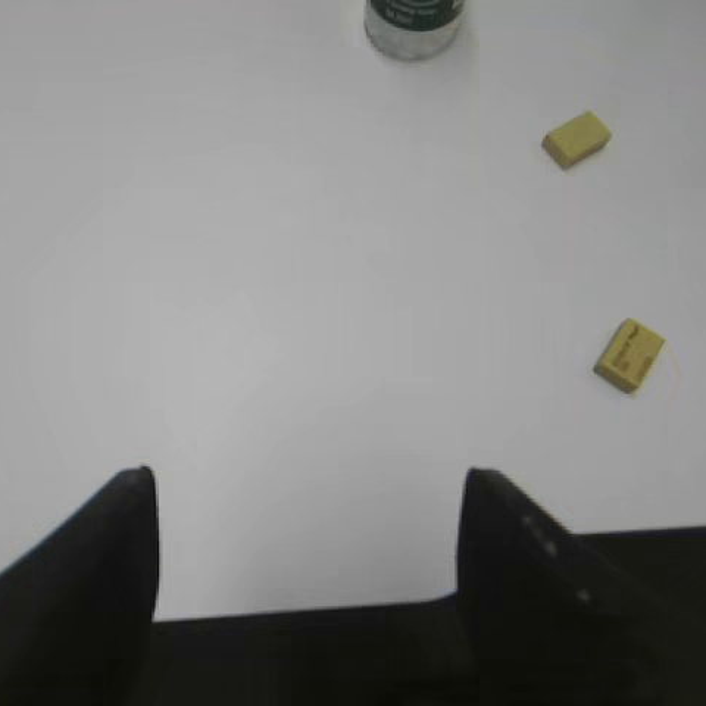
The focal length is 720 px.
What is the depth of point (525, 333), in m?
0.38
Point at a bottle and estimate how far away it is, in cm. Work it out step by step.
Position in the image: (411, 30)
Opposite edges: (366, 30), (456, 30)
Span in the image = 456 − 366 = 90 px
Actual span ≈ 5.3 cm
Distance from the camera = focal length × actual span ÷ span in the image = 720 × 5.3 ÷ 90 = 42.4 cm
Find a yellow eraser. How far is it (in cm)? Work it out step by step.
Position in the image: (583, 136)
Opposite edges: (551, 154), (603, 124)
Span in the image = √((603 − 551)² + (154 − 124)²) = 60 px
Actual span ≈ 3.4 cm
Distance from the camera = focal length × actual span ÷ span in the image = 720 × 3.4 ÷ 60 = 40.8 cm
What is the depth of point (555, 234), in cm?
40.0
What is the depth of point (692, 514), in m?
0.34
